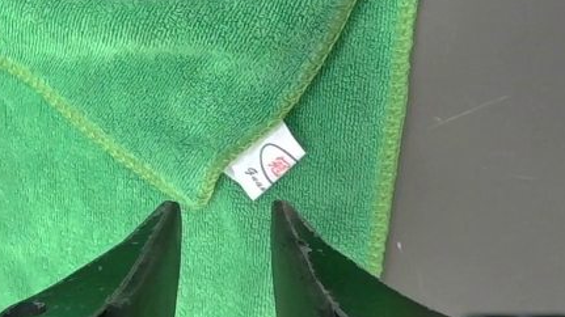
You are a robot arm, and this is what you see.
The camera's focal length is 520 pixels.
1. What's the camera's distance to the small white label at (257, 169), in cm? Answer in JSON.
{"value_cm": 17.6}
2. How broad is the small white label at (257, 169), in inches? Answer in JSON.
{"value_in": 0.5}
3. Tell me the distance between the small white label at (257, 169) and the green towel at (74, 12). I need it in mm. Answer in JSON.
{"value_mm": 79}
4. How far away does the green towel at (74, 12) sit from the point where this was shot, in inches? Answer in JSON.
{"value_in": 6.5}
